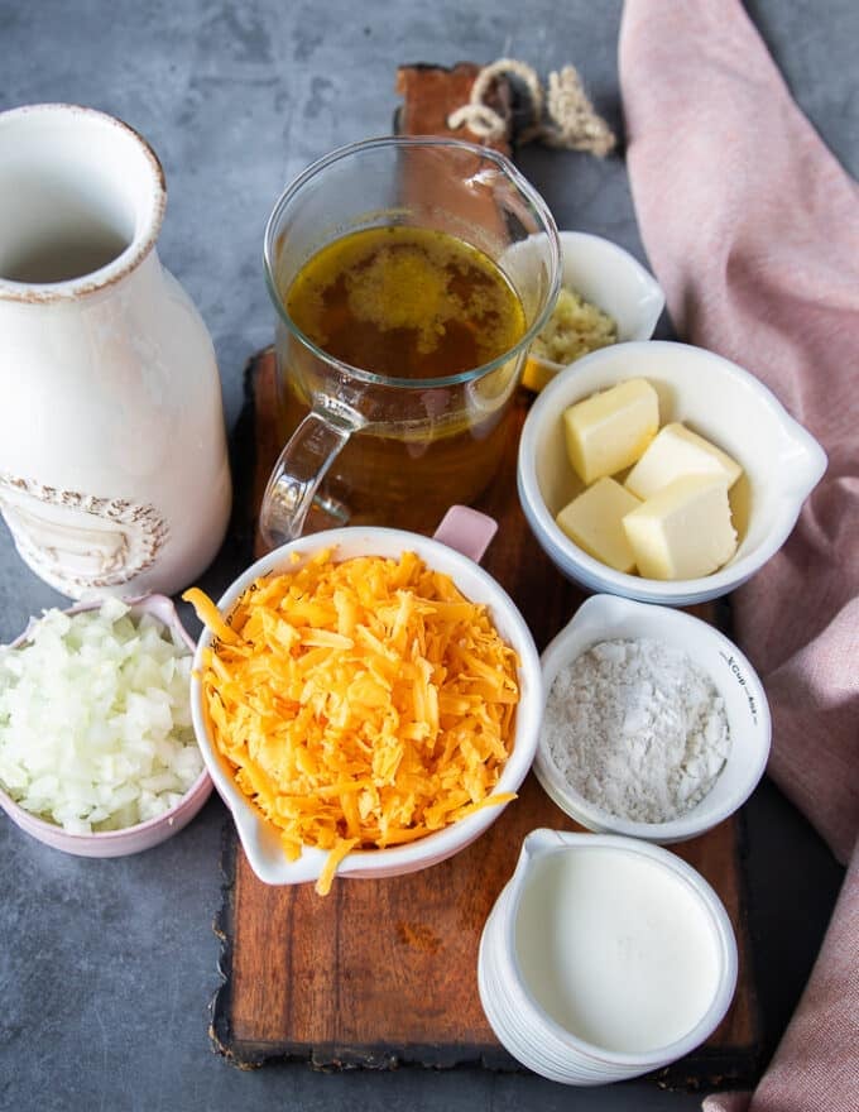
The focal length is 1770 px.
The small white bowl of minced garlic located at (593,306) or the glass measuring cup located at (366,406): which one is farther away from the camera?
the small white bowl of minced garlic
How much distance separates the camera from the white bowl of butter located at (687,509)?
60.3 centimetres
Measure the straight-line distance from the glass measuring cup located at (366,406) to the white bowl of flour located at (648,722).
14.1 centimetres
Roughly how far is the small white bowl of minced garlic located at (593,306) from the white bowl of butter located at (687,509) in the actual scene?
11.8 centimetres
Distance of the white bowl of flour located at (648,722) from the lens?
59.0 centimetres
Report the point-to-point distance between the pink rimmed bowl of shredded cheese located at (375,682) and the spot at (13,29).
41.2 centimetres
